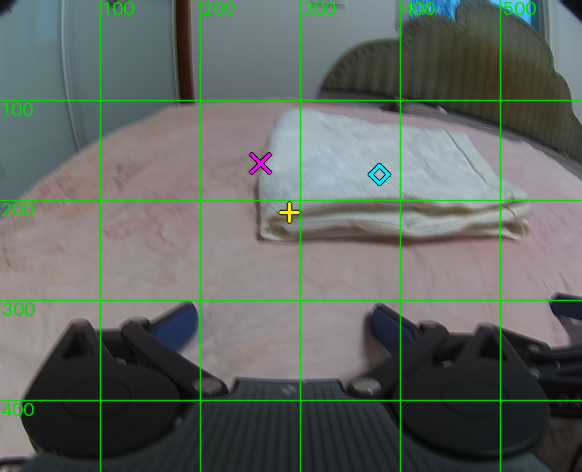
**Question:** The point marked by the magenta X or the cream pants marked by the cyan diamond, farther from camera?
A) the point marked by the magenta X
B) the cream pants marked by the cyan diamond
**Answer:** A

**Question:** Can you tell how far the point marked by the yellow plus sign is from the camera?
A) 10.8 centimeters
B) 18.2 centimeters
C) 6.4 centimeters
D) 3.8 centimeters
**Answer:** B

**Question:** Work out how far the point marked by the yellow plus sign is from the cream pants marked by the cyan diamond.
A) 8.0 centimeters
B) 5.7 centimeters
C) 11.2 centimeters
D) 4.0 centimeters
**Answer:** C

